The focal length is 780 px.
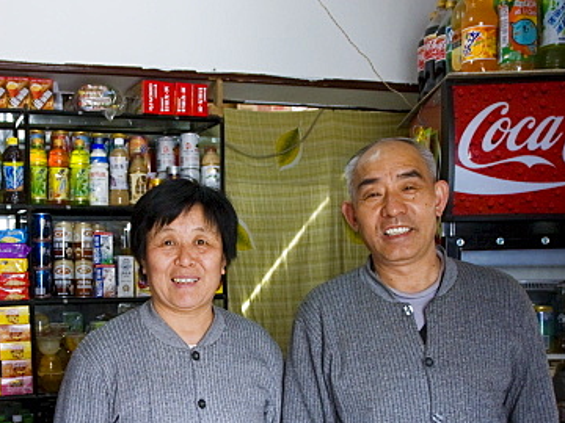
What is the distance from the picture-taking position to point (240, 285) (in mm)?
3667

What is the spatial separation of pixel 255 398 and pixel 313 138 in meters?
2.25

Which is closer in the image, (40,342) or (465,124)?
(465,124)

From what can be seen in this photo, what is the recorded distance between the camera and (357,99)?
4.00 meters

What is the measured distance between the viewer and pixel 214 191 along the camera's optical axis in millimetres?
1776

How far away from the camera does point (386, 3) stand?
389cm

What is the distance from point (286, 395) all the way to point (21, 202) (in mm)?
1821

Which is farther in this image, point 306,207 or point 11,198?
point 306,207

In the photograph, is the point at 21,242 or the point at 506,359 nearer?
the point at 506,359

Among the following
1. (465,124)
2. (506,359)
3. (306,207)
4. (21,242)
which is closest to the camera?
(506,359)

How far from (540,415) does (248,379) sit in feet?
2.21

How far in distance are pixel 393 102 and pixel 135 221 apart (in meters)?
2.47

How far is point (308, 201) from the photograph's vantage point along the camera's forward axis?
384cm

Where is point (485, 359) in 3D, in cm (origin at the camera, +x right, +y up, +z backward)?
(44, -34, -180)

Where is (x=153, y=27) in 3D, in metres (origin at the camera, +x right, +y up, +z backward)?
(-0.58, 0.80, -3.48)

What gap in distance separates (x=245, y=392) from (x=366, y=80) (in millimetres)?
2380

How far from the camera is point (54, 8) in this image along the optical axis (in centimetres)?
331

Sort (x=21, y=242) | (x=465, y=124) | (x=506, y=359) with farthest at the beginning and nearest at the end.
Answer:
1. (x=21, y=242)
2. (x=465, y=124)
3. (x=506, y=359)

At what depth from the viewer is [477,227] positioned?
239cm

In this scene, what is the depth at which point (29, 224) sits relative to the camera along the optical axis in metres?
3.21

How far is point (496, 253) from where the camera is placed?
8.66ft

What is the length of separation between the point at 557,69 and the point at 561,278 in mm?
703

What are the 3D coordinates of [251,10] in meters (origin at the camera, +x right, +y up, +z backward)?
(-0.16, 0.90, -3.66)
